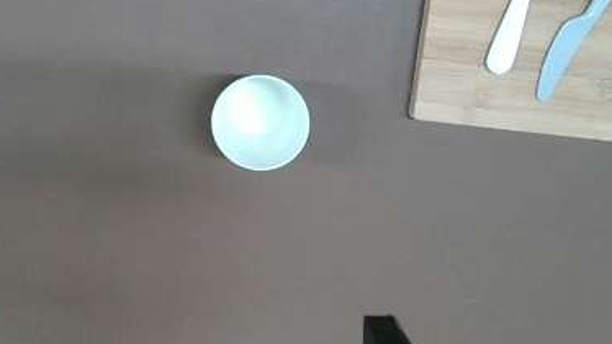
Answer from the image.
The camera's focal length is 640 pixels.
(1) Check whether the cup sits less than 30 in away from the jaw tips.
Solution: yes
